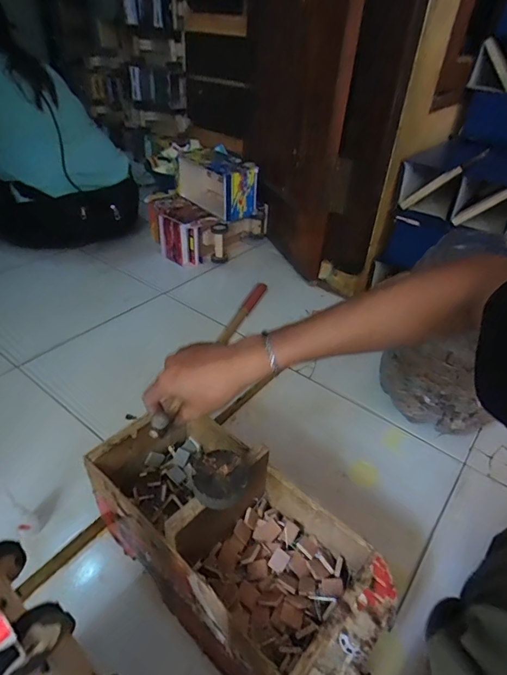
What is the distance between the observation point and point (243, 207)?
46.03 inches

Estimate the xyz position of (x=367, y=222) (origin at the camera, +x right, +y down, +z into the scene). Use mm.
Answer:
(286, -289, 1044)

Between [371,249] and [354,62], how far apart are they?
0.418 metres

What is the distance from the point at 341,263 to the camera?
3.839 feet

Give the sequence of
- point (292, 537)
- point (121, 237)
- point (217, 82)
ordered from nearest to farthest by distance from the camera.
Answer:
point (292, 537), point (121, 237), point (217, 82)

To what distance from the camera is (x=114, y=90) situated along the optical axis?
5.862 ft

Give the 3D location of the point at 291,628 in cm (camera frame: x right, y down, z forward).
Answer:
(4.1, 31.4, 44.7)

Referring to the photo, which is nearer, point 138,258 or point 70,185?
point 70,185

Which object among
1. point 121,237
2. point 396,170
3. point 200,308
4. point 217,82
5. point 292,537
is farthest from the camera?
point 217,82

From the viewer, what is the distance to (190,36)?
55.50 inches

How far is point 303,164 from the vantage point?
1.054m

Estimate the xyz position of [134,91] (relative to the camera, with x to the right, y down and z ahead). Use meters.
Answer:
(-0.491, -1.017, 1.717)

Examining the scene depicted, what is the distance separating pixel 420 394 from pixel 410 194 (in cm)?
54.5

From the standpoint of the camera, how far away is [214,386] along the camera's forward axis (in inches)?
16.83

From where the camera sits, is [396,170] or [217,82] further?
[217,82]

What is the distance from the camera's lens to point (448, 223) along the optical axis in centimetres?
100.7

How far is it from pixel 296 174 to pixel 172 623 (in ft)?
3.288

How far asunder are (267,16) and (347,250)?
0.635 meters

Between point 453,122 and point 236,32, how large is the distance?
688mm

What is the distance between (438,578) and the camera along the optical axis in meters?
0.610

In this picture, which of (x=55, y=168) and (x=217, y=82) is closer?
(x=55, y=168)

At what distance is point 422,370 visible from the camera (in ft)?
2.397

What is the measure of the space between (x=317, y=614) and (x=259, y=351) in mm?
312
